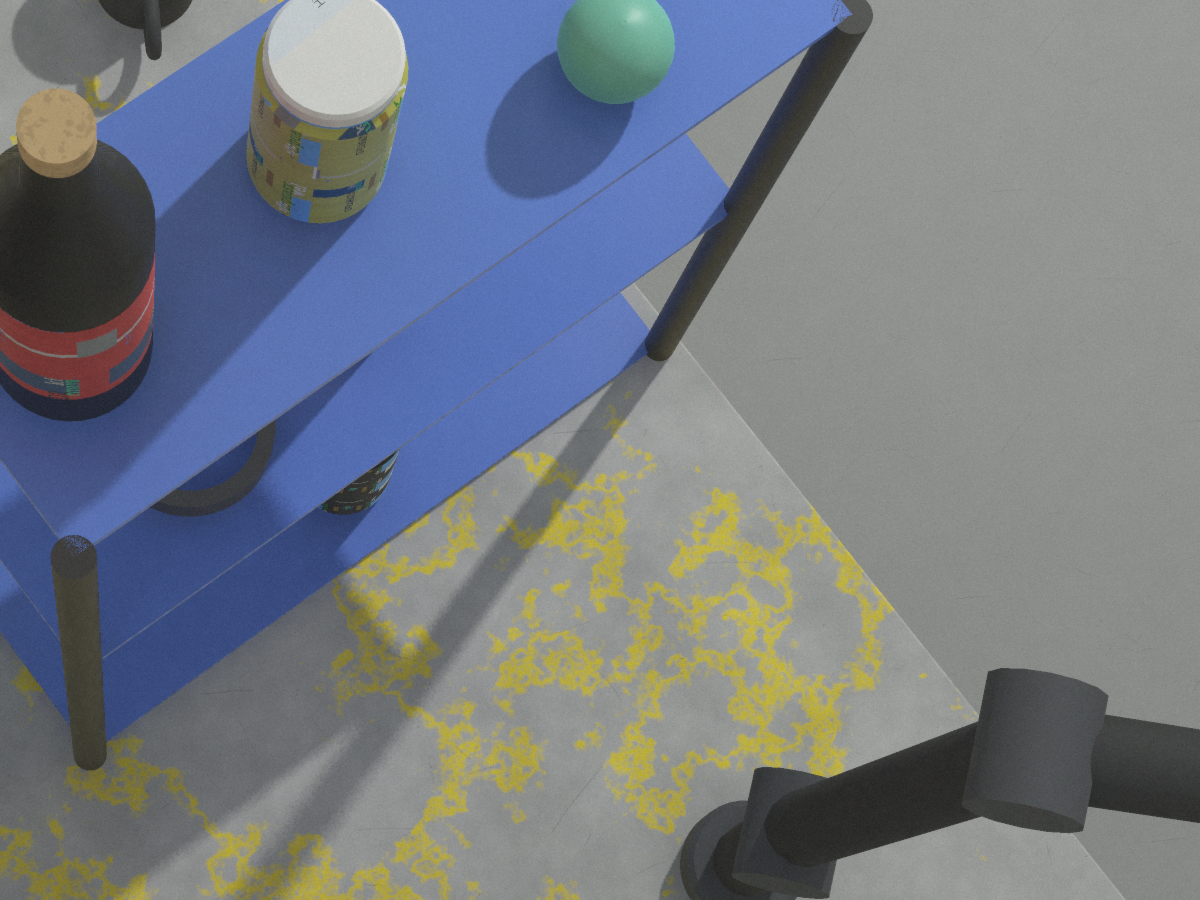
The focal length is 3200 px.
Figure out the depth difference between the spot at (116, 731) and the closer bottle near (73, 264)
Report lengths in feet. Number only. 2.5
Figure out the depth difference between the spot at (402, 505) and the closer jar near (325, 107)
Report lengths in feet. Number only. 2.4
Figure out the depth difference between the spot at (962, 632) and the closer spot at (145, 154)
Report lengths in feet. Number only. 4.2
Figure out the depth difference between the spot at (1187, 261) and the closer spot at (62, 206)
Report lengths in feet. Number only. 5.5
